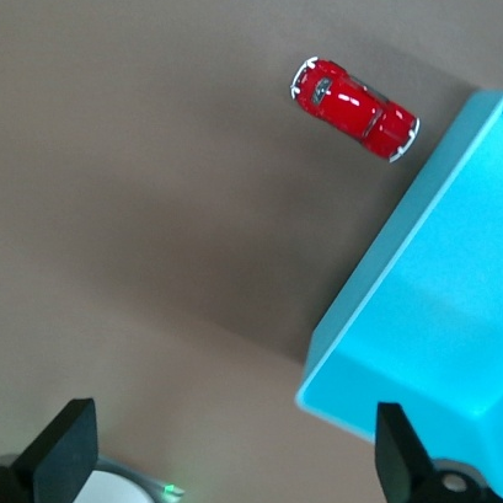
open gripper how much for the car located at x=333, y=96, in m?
about 0.042 m
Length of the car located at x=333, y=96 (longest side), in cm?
about 11.6 cm
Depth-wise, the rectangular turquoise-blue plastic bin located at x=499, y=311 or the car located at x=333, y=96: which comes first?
the car
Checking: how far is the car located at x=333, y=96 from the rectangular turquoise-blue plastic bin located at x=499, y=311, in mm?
about 283 mm
